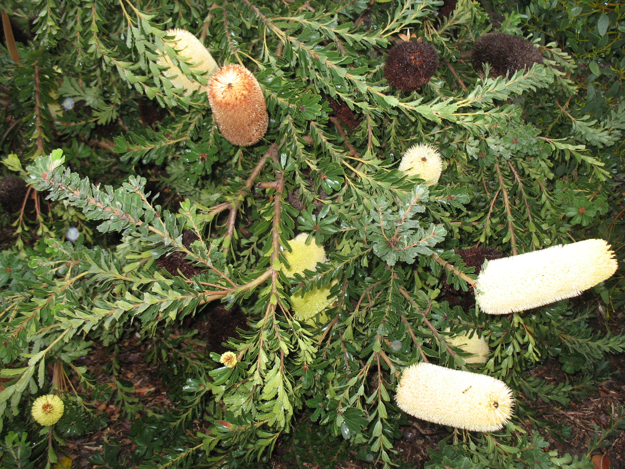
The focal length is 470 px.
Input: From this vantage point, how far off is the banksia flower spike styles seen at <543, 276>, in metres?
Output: 0.519 metres
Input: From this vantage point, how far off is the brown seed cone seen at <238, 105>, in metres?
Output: 0.564 metres
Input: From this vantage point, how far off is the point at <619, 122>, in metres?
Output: 0.788 metres
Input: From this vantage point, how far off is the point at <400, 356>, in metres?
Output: 0.653 metres
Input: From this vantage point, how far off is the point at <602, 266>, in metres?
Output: 0.507 metres
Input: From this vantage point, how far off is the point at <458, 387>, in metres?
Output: 0.549 metres
